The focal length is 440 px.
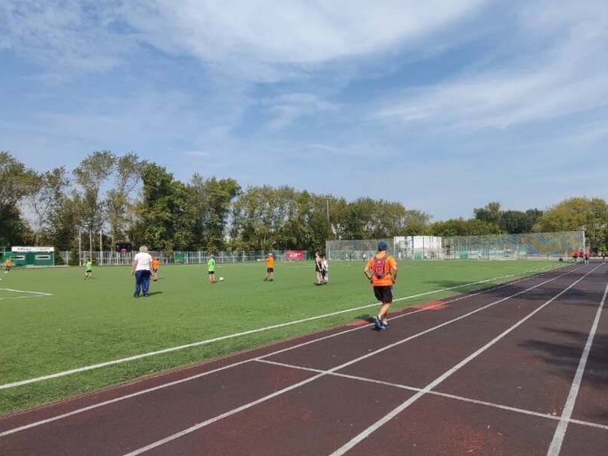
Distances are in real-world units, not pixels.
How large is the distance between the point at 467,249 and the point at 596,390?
193 feet

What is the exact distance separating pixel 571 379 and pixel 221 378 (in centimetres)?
483

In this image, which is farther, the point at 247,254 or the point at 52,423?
the point at 247,254

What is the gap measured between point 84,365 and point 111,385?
133cm

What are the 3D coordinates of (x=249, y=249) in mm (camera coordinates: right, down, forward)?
(-9295, 4067, 78764)

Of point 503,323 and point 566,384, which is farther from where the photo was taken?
point 503,323

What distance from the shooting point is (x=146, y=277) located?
1748 centimetres

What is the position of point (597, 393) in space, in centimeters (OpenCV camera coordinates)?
(364, 205, 497)

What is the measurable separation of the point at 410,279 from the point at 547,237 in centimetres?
4243

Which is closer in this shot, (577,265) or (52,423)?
(52,423)

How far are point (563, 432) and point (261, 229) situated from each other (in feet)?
249

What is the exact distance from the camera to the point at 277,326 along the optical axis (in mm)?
10015

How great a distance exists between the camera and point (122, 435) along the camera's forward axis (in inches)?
173

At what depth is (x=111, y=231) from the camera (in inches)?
2700

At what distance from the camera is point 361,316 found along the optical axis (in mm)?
11141

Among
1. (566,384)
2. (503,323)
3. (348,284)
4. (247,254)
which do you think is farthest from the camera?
(247,254)

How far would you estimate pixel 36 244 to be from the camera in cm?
7102

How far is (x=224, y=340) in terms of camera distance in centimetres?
860

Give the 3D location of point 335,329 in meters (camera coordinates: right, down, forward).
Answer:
(0.72, 2.27, 9.53)

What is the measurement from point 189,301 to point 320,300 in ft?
15.5

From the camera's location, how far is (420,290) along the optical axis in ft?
57.4

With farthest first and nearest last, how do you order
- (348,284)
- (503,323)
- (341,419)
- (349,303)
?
(348,284), (349,303), (503,323), (341,419)

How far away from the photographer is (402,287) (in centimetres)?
1908
